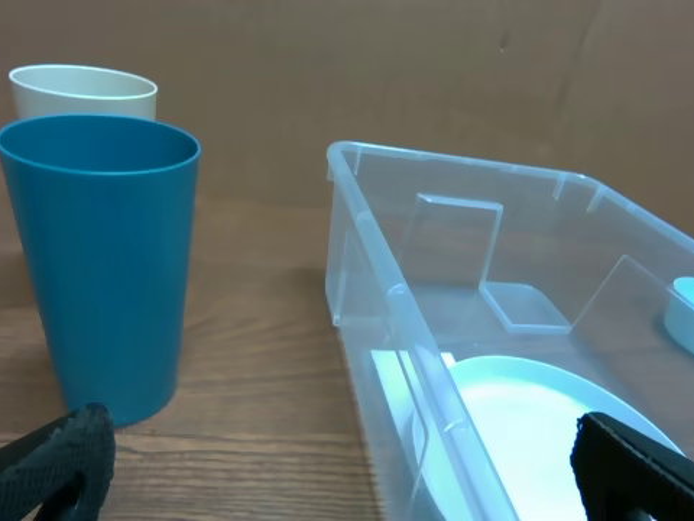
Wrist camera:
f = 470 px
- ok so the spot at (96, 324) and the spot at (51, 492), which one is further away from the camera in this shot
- The spot at (96, 324)
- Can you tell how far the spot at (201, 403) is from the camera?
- 0.310m
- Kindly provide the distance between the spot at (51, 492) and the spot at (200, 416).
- 0.238m
